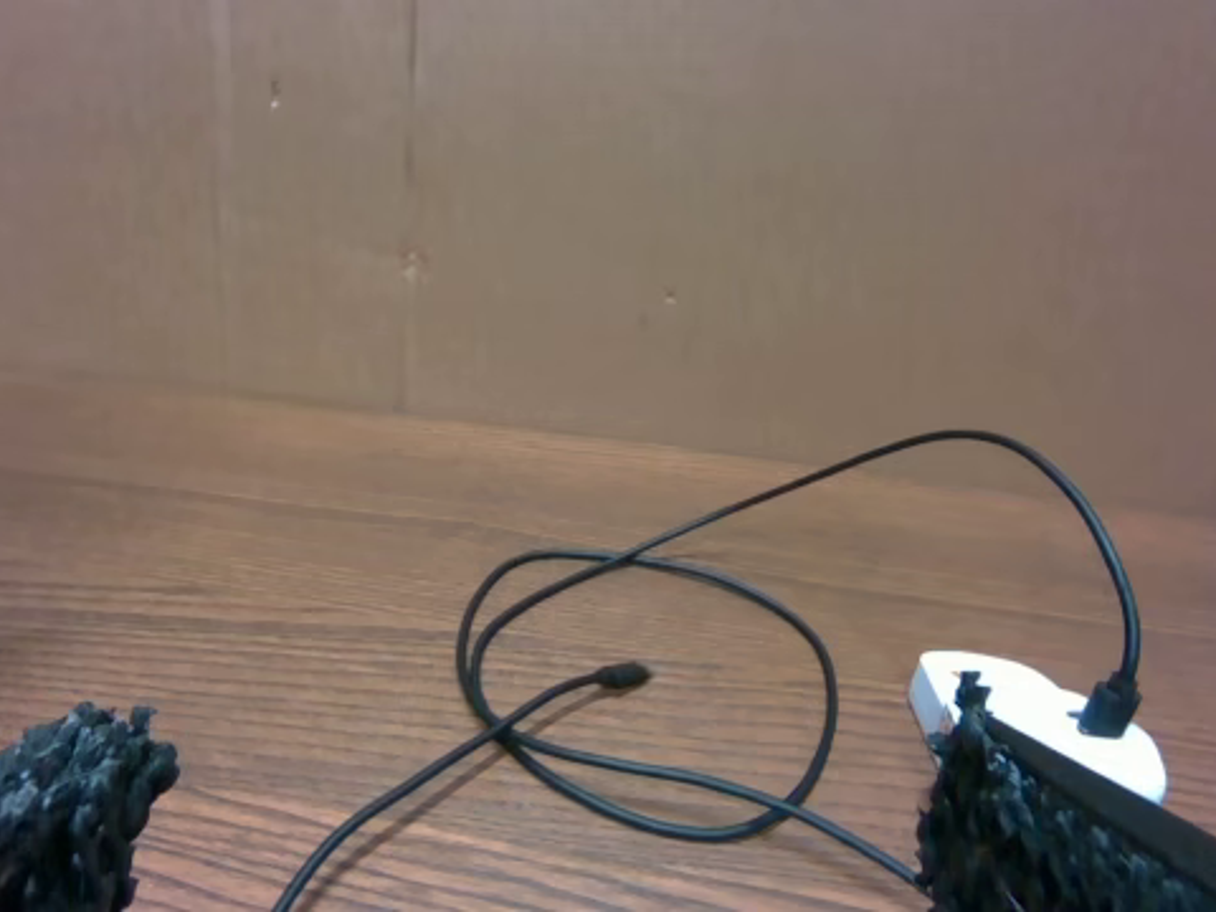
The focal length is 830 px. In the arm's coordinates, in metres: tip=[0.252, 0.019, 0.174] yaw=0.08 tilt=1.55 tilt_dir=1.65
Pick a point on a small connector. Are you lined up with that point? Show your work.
Small connector: pixel (1115, 697)
Where the gripper would land if lowered straight down: below the image
Offset right in the image ≈ 0.206 m
Offset up in the image ≈ 0.150 m
Image right, in the arm's axes = (cos(yaw), sin(yaw)) = (cos(0.08), sin(0.08)) = (0.997, 0.080)
Image up, in the arm's axes = (-sin(yaw), cos(yaw)) = (-0.080, 0.997)
Move = offset right × image right + offset up × image up = 0.206 × (0.997, 0.080) + 0.150 × (-0.080, 0.997) = (0.193, 0.166) m
Goal = tip + move = (0.252, 0.019) + (0.193, 0.166) = (0.445, 0.185) m
Distance to move = √(0.193² + 0.166²) = 0.255 m
Lined up (within 0.02 m)? 0.255 ≥ 0.02, so no
